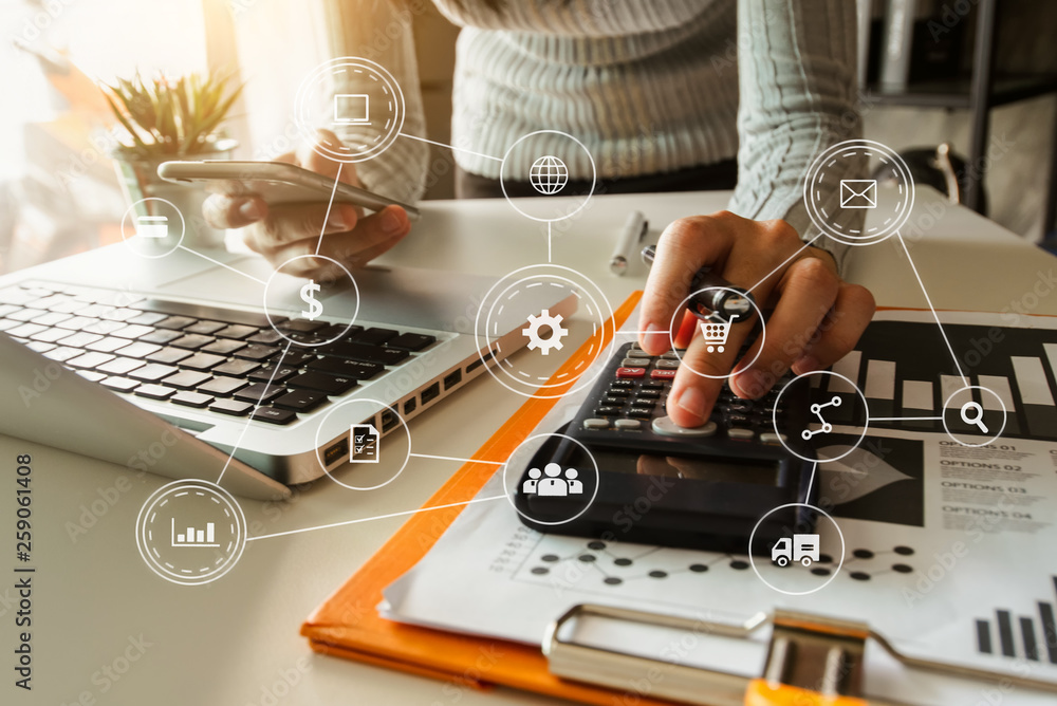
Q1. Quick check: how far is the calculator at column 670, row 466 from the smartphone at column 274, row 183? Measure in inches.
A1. about 9.1 inches

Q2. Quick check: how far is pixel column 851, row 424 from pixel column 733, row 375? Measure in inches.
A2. about 1.8 inches

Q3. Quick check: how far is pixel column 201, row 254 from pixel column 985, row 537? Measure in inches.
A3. about 18.0 inches

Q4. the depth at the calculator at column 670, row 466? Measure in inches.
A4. about 13.9 inches

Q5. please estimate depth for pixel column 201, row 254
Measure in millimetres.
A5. about 616 millimetres

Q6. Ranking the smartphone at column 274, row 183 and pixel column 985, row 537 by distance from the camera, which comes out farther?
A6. the smartphone at column 274, row 183

